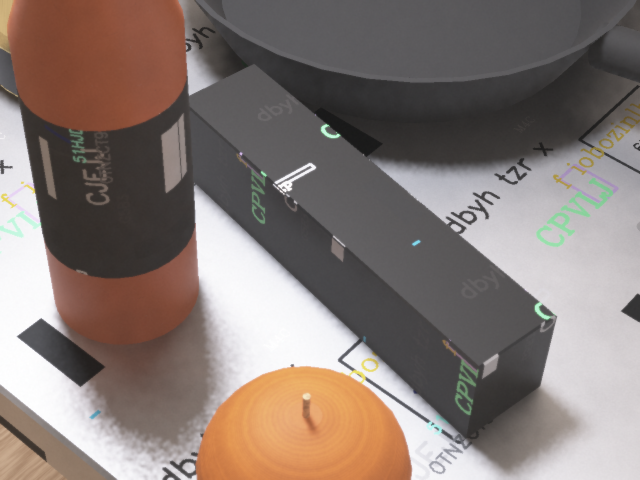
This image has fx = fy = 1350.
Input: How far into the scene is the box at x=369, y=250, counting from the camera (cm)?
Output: 52.0
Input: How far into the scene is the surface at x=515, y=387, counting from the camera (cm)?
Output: 51.6
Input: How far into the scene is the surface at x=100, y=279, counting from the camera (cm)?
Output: 51.3
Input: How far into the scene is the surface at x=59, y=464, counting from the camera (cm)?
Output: 52.6
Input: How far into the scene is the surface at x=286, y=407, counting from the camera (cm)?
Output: 43.9
